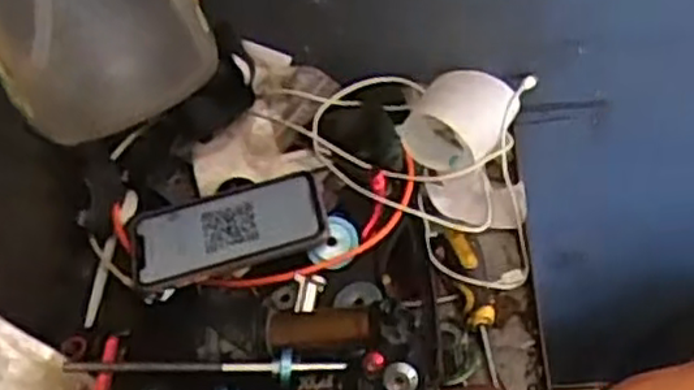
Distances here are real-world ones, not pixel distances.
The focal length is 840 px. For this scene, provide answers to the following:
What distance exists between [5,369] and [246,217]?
19.6cm

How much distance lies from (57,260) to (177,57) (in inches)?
19.30

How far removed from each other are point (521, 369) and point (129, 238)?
1.095ft

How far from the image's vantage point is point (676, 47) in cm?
81.8

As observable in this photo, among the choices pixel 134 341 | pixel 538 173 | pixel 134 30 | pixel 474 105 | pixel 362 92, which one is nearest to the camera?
pixel 134 30

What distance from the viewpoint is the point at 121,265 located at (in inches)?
27.92

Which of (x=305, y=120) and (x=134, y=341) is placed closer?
(x=134, y=341)

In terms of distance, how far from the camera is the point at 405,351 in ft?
1.89

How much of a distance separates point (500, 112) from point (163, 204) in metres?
0.30

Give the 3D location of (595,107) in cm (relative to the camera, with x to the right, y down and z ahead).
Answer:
(25.8, -9.2, 84.9)

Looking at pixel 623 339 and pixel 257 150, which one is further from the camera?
pixel 623 339

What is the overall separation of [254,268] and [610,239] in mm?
499

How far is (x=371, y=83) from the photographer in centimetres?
79.5

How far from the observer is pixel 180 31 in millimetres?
243

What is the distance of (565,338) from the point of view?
44.08 inches

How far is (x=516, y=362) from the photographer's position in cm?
65.5

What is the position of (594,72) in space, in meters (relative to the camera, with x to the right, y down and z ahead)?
(0.248, -0.123, 0.821)

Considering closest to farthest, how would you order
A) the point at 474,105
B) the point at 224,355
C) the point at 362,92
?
the point at 224,355 → the point at 474,105 → the point at 362,92

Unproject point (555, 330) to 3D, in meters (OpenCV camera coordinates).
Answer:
(0.283, 0.185, 1.105)

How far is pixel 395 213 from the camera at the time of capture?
692mm

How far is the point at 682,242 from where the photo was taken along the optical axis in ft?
3.23

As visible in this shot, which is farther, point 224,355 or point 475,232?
point 475,232

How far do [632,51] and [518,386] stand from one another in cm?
37.4
